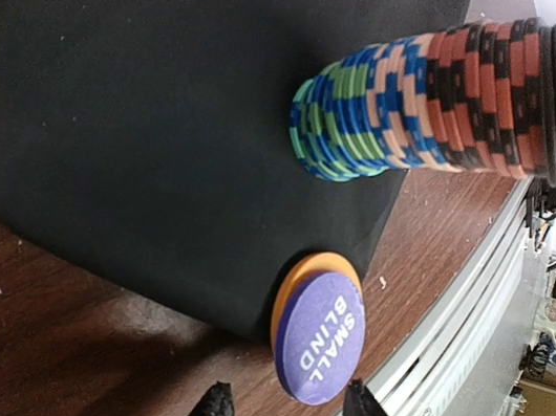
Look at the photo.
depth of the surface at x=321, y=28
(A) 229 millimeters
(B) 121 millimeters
(B)
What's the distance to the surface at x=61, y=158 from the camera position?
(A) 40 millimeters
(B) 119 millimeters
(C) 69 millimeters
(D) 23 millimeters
(C)
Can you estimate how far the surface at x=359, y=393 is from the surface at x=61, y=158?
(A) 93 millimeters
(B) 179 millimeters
(A)
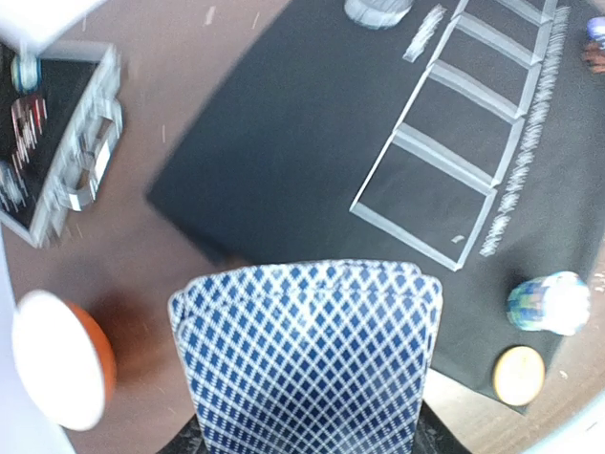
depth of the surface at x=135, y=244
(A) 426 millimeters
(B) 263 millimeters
(B)
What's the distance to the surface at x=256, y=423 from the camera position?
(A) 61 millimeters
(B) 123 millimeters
(A)
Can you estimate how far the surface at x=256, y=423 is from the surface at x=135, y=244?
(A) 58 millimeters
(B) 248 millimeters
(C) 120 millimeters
(B)
